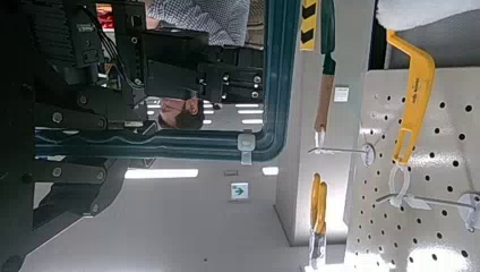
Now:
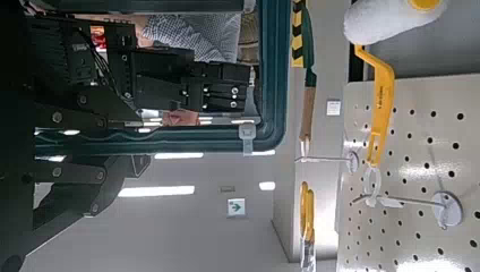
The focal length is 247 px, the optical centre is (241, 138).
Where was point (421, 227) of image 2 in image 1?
[444, 227]
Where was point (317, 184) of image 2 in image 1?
[321, 171]
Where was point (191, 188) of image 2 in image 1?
[195, 171]
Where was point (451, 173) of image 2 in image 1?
out of view
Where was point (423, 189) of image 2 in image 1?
[449, 188]
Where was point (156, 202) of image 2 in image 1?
[161, 184]
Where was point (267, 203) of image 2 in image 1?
[270, 188]
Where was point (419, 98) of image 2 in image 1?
[452, 89]
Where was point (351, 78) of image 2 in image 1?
[371, 66]
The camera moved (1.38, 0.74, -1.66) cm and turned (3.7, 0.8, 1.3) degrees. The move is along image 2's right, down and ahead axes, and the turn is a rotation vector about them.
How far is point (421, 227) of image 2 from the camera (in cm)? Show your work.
In image 1: (444, 227)
Lens distortion: small
With the camera's turn undone = (444, 227) rotated by (-3.7, -0.8, -1.3) degrees = (445, 240)
Disparity in x = 445 - 421 = 24 px
Pixels from centre = 445 - 241 = 204 px
Depth = (focal length * move right - pixels from centre * move ahead) / disparity = (247 * 1.38 - 204 * (-1.66)) / 24 = (340.86 - (-338.64)) / 24 = 679.5 / 24 = 28.3 cm
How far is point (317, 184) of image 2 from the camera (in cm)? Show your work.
In image 1: (321, 171)
Lens distortion: small
With the camera's turn undone = (321, 171) rotated by (-3.7, -0.8, -1.3) degrees = (319, 185)
Disparity in x = 319 - 317 = 2 px, too small to triangulate
Depth ~ 230.8 cm
